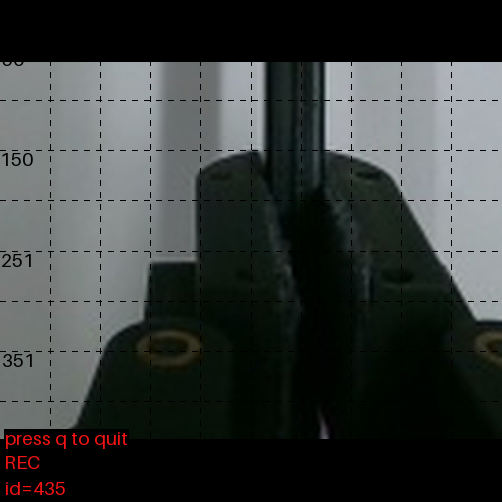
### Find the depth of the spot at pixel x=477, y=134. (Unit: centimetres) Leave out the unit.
16.3

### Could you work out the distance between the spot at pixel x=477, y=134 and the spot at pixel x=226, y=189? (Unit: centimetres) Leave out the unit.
8.5

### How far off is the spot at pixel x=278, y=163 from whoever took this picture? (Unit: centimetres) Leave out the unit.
9.6

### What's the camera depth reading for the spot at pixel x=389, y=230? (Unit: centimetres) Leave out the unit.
8.7

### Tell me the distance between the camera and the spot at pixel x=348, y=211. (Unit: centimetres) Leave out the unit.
9.0

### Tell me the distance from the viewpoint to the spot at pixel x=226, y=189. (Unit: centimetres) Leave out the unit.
9.6

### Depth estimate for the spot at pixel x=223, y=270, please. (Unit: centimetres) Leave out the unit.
8.1

